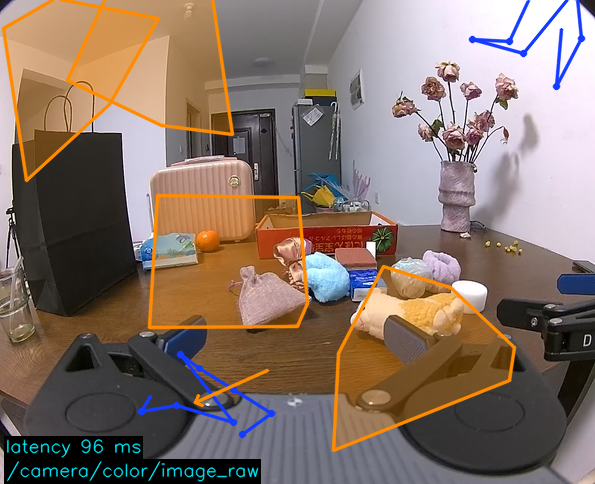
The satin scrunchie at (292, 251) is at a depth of 46.0 cm.
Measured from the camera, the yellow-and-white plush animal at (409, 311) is 26.7 cm away.
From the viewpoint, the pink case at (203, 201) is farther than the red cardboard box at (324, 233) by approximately 13.0 cm.
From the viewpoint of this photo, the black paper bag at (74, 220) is 38.3 cm away.
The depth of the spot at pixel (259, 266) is 59.1 cm.
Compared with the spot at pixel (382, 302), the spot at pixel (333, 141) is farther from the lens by 288.4 cm.
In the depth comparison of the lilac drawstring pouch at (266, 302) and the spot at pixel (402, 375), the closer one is the spot at pixel (402, 375).
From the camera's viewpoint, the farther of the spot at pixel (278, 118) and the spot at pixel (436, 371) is the spot at pixel (278, 118).
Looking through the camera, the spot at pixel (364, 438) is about 4.5 cm away.
